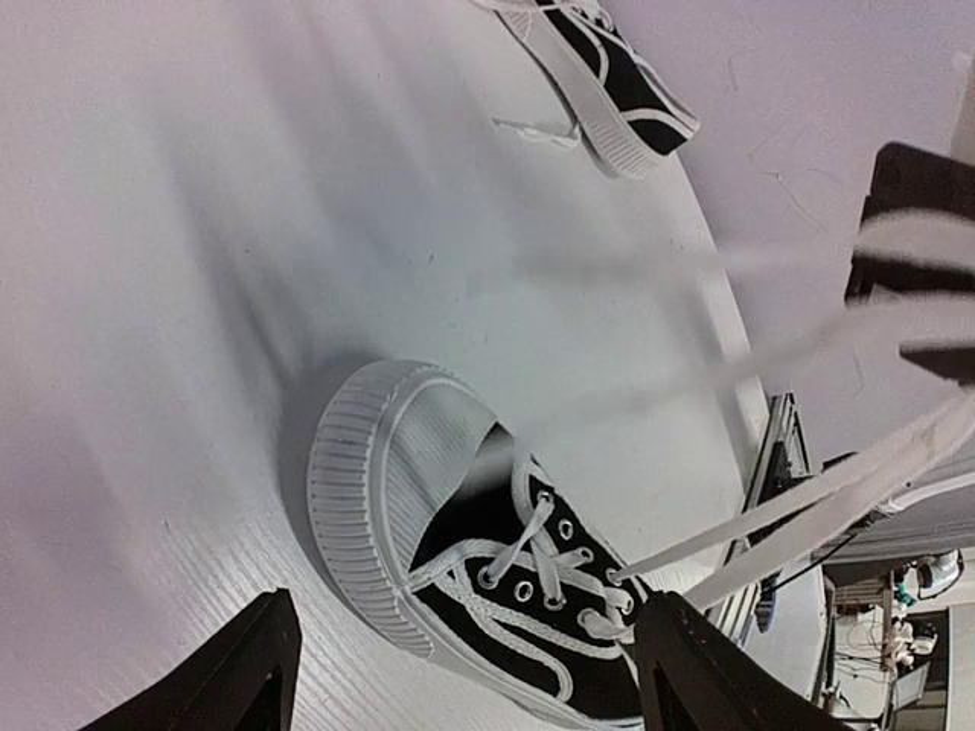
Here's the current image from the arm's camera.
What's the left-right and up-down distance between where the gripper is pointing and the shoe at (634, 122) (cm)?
Go 12.6 centimetres right and 9.5 centimetres up.
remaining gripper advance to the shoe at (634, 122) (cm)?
Approximately 35.6 centimetres.
